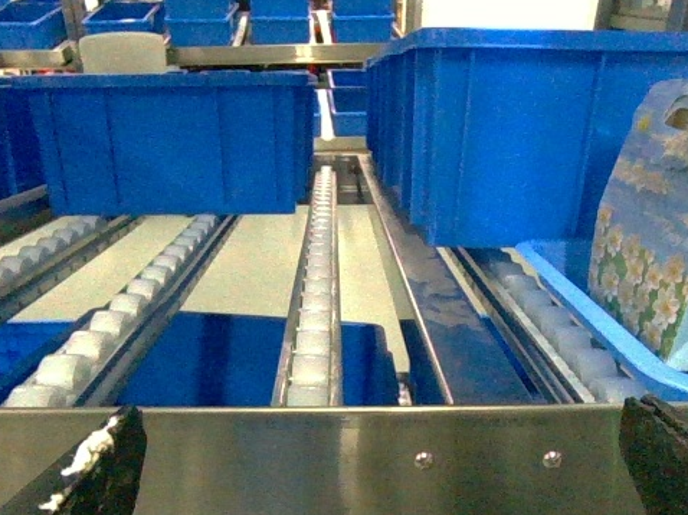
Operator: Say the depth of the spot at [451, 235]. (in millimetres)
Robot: It's roughly 498 millimetres from the lens.
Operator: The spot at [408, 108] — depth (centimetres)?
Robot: Approximately 54.1 centimetres.
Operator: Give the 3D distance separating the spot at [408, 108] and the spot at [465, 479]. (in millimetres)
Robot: Roughly 376 millimetres.
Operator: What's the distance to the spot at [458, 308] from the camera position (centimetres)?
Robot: It's 36.5 centimetres away.
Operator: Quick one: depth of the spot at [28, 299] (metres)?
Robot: 0.538 metres, roughly.
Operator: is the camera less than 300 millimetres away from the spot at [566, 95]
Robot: no
